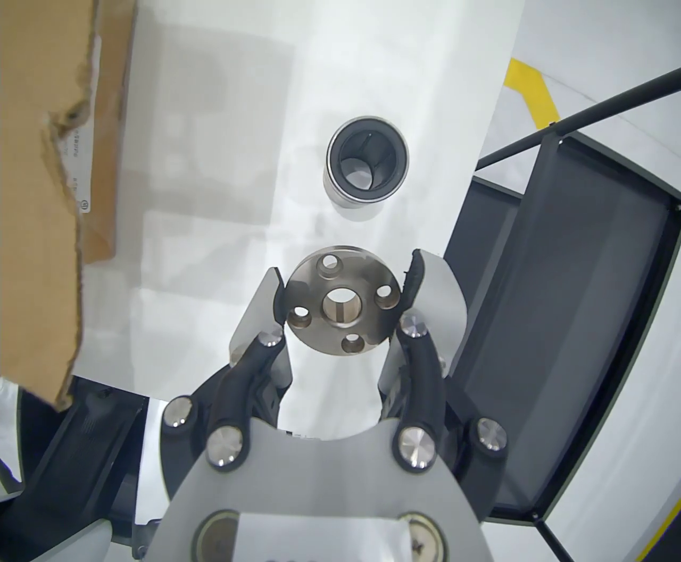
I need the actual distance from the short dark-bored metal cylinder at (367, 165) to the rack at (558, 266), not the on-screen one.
48.0 cm
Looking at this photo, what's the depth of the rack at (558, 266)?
45.9 cm
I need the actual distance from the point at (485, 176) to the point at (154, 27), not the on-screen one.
91.1 cm
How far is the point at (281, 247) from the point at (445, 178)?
16.0 cm
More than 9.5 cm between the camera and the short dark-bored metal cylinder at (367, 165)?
Yes
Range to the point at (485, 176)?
81.2 cm
